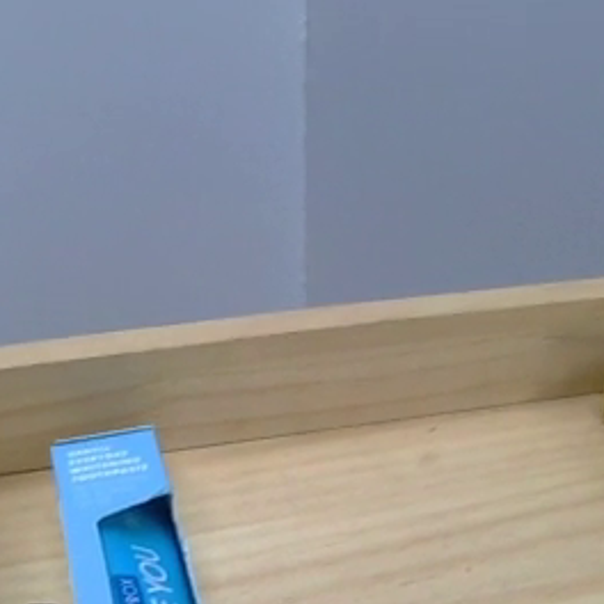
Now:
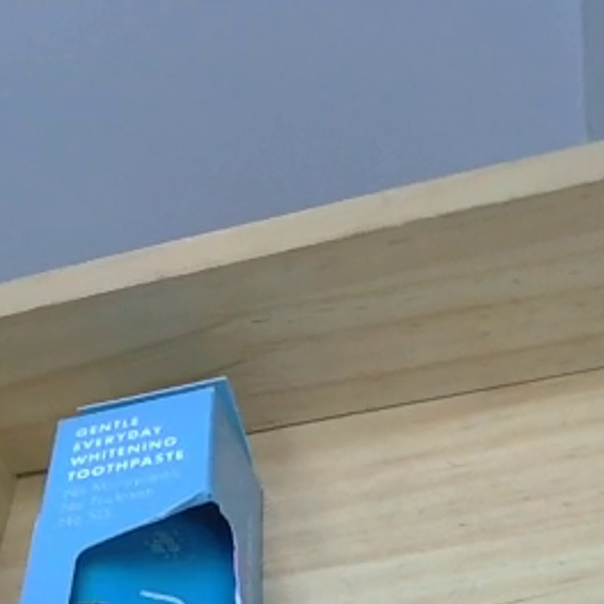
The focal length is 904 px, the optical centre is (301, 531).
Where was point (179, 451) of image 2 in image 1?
[144, 465]
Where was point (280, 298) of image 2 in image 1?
[189, 371]
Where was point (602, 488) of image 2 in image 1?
[368, 488]
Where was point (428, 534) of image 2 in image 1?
[275, 511]
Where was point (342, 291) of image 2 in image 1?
[225, 370]
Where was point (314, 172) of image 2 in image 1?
[113, 277]
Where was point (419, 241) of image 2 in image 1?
[273, 346]
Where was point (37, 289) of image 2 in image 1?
[33, 352]
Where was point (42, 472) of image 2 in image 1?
out of view
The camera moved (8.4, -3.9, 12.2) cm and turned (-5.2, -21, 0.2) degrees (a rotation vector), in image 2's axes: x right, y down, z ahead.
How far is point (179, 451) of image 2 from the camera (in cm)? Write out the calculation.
Match in image 1: (144, 465)
Lens distortion: small
Without the rotation = (144, 465) rotated by (5.2, 21, -0.2) degrees = (479, 380)
Shift in x = 479 - 179 = 300 px
Pixels from centre = 479 - 301 = 178 px
Depth = (focal length · move right - pixels from centre · move ahead) / shift = (904 · 8.4 - 178 · 12.2) / 300 = (7593.6 - 2171.6) / 300 = 5422 / 300 = 18.1 cm
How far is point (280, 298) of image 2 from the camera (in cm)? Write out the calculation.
Match in image 1: (189, 371)
Lens distortion: small
Without the rotation = (189, 371) rotated by (5.2, 21, -0.2) degrees = (526, 279)
Shift in x = 526 - 280 = 246 px
Pixels from centre = 526 - 301 = 225 px
Depth = (focal length · move right - pixels from centre · move ahead) / shift = (904 · 8.4 - 225 · 12.2) / 246 = (7593.6 - 2745) / 246 = 4848.6 / 246 = 19.7 cm
